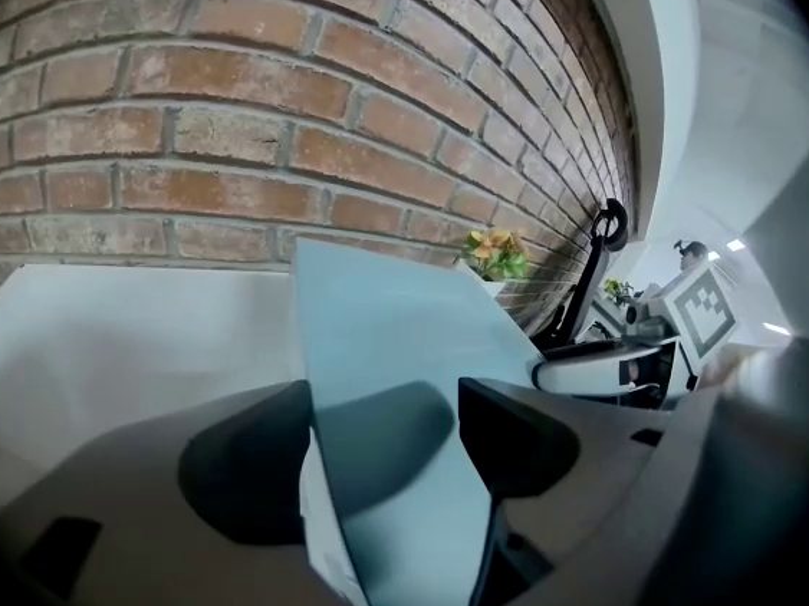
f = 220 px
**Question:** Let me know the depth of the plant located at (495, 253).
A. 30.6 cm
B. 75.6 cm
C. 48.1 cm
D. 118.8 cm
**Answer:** A

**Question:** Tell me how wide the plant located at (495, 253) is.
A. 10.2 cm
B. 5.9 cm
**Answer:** A

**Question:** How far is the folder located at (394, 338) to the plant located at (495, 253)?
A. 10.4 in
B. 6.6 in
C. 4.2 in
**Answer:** A

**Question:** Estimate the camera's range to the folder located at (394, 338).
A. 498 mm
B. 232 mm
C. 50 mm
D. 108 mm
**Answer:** D

